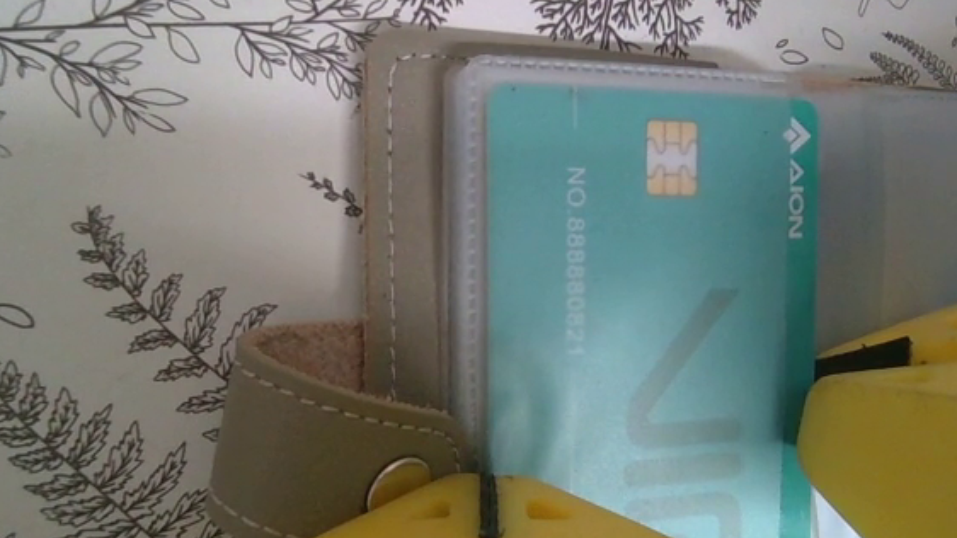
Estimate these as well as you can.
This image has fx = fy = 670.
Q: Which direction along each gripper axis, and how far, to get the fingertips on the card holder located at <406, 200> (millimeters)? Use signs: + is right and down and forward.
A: [-12, -39, +21]
